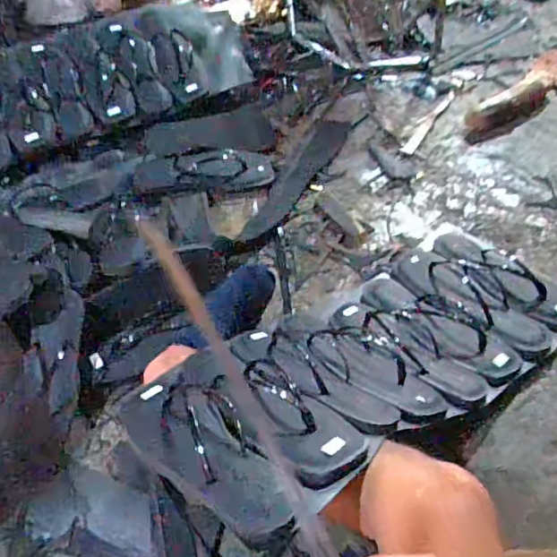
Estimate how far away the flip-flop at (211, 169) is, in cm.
104.7
